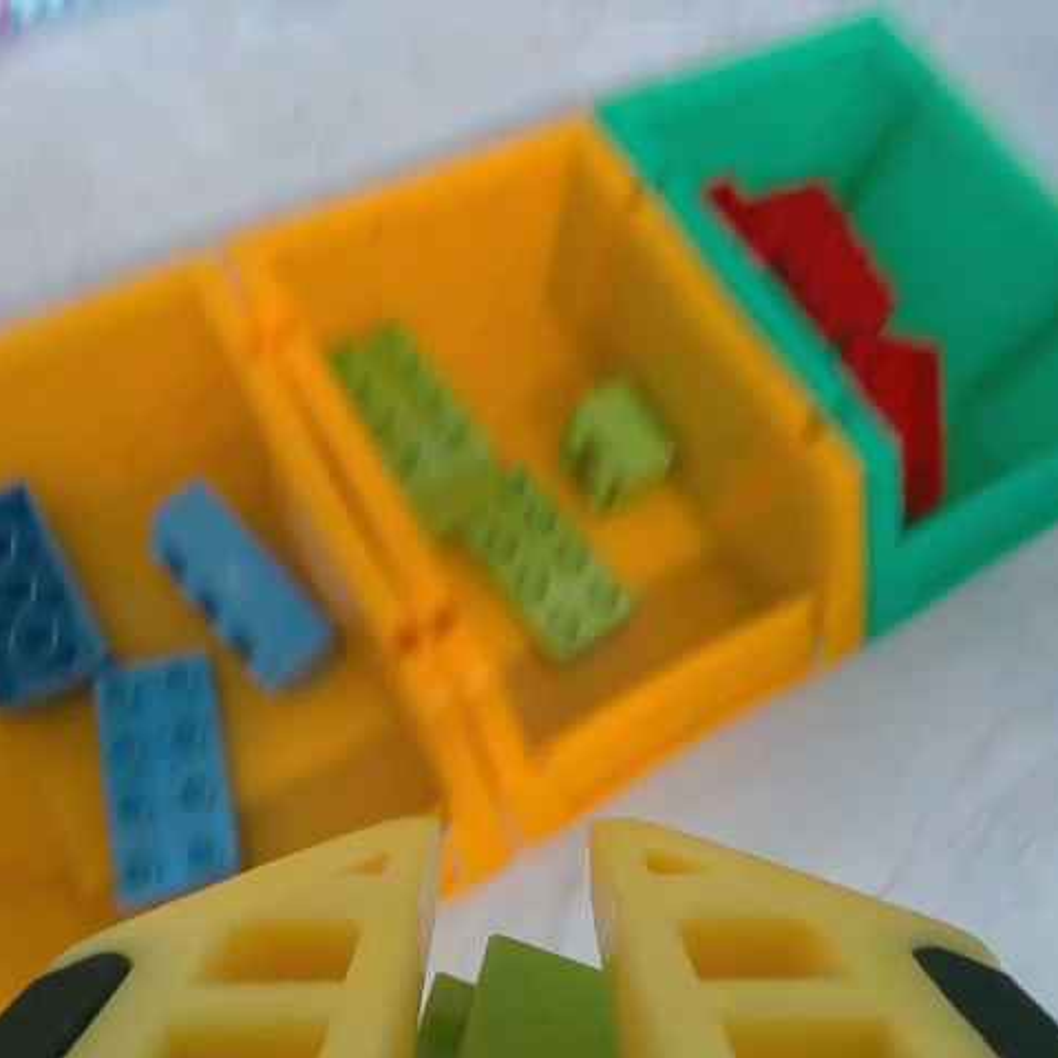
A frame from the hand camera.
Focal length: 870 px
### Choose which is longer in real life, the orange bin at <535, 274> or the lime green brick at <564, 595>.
orange bin

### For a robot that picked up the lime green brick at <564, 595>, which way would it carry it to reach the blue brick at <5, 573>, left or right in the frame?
left

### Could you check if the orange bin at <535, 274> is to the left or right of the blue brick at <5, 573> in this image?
right

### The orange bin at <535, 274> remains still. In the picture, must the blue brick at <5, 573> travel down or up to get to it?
up

